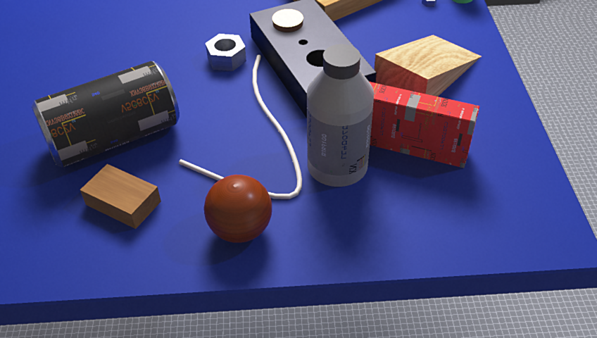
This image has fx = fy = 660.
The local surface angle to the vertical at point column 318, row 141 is 0 degrees.
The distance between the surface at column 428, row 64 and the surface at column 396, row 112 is 4 inches.
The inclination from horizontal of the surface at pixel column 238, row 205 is 36 degrees.
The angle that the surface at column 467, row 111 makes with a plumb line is 90 degrees.
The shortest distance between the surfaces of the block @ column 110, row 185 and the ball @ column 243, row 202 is 2 inches.
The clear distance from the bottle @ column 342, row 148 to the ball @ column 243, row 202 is 2 inches.
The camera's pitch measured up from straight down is 44 degrees.
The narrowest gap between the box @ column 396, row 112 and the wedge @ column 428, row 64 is 2 inches.
